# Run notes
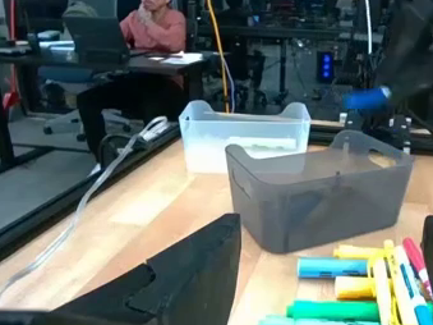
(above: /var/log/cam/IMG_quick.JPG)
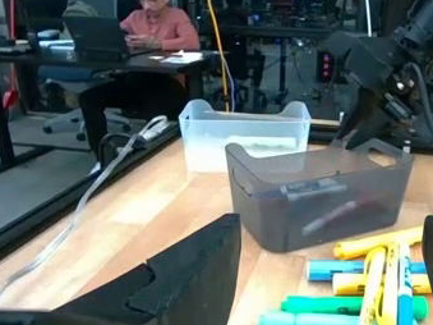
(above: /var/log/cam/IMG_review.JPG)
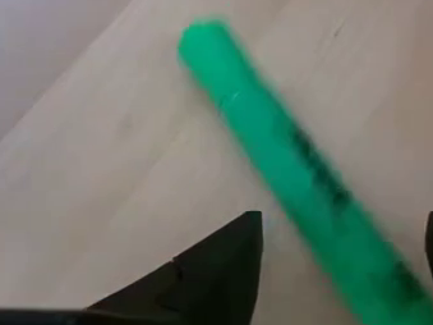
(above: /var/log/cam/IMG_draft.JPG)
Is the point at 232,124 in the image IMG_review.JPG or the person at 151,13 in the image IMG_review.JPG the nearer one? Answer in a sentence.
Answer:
When the point at 232,124 in the image IMG_review.JPG and the person at 151,13 in the image IMG_review.JPG are compared by distance to the camera, the closer is the point at 232,124 in the image IMG_review.JPG.
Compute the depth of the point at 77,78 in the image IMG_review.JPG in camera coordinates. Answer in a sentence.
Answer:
The point at 77,78 in the image IMG_review.JPG appears at a camera distance of 328 cm.
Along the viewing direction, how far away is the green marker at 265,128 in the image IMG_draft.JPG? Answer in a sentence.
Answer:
Relative to the camera, the green marker at 265,128 in the image IMG_draft.JPG sits at a depth of 11 cm.
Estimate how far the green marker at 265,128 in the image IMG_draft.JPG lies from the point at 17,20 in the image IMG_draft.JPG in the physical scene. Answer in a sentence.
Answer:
The straight-line distance between the point at 17,20 in the image IMG_draft.JPG and the green marker at 265,128 in the image IMG_draft.JPG is 10 cm.
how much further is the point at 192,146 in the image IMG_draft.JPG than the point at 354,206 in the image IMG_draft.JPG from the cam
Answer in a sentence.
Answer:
The difference in camera distance, the point at 192,146 in the image IMG_draft.JPG minus the point at 354,206 in the image IMG_draft.JPG, is 2 cm.
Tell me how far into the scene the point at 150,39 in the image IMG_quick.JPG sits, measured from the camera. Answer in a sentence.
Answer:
The camera depth at the point at 150,39 in the image IMG_quick.JPG is 255 cm.
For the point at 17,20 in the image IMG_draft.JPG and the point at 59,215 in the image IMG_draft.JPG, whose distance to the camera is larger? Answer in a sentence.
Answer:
Between the point at 17,20 in the image IMG_draft.JPG and the point at 59,215 in the image IMG_draft.JPG, the object deeper in the scene is the point at 17,20 in the image IMG_draft.JPG.
